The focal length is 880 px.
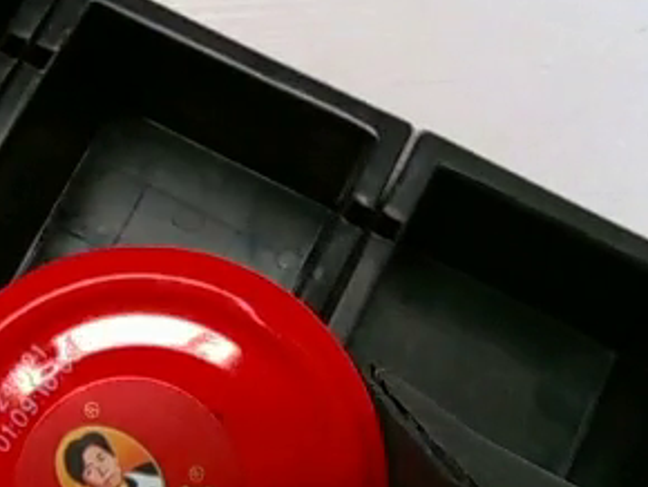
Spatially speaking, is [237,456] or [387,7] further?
[387,7]

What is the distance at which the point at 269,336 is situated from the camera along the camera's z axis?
0.373ft

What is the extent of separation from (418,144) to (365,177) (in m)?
0.020

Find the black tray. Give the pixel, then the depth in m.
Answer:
(490, 338), 0.346 m

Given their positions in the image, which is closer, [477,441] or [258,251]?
[477,441]

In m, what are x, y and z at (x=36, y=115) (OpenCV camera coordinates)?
(-0.093, -0.042, 0.277)

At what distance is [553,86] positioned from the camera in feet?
1.249

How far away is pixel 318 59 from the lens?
36.8 cm

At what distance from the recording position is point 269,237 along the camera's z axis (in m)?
0.344

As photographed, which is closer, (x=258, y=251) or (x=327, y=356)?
(x=327, y=356)

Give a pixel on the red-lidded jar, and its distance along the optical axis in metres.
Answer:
(144, 483), 0.104 metres

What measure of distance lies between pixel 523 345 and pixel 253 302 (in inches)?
9.81

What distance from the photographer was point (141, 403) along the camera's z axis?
0.351 ft

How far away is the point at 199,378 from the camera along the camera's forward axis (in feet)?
0.359

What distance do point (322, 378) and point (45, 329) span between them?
3.7 centimetres

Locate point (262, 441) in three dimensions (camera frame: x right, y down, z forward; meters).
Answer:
(-0.008, 0.025, 0.109)

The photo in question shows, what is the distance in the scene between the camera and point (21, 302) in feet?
0.363

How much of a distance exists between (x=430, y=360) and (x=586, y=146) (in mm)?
112

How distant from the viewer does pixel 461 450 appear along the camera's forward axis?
4.13 inches
